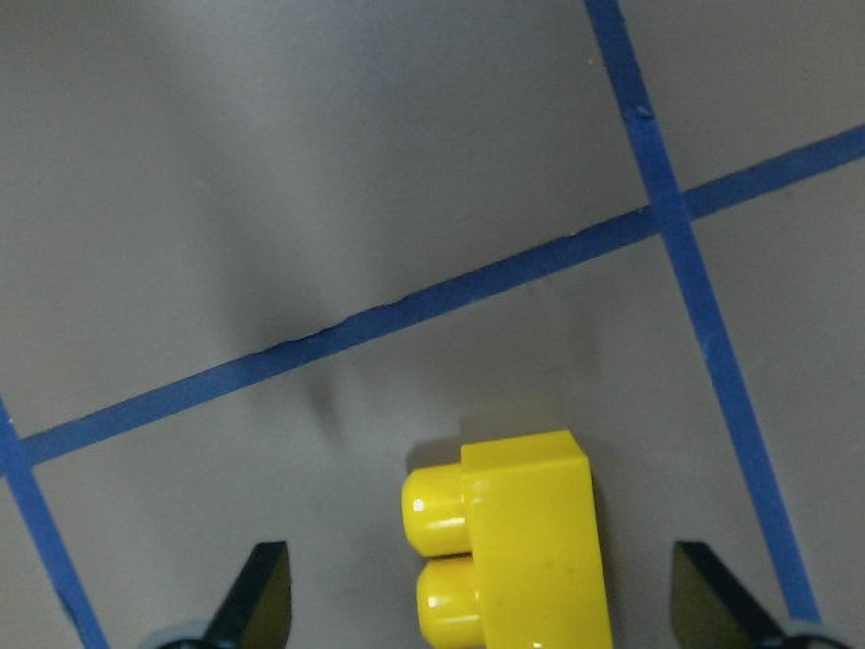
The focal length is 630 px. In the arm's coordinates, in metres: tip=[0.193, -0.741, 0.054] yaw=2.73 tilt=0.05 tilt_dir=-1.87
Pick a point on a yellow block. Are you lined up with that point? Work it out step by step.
Yellow block: at (507, 541)
Going straight down, the gripper lands at: (478, 513)
Offset right in the picture ≈ 0.009 m
Offset up in the picture ≈ -0.008 m
Picture right, in the arm's axes = (cos(yaw), sin(yaw)) = (cos(2.73), sin(2.73)) = (-0.916, 0.400)
Picture up, in the arm's axes = (-sin(yaw), cos(yaw)) = (-0.400, -0.916)
Move = offset right * picture right + offset up * picture up = 0.009 * (-0.916, 0.400) + (-0.008) * (-0.400, -0.916) = (-0.005, 0.011) m
Target = tip + move = (0.193, -0.741) + (-0.005, 0.011) = (0.188, -0.730) m
Length of the move = sqrt((-0.005)^2 + 0.011^2) = 0.012 m
Lined up (within 0.02 m)? 0.012 < 0.02, so yes
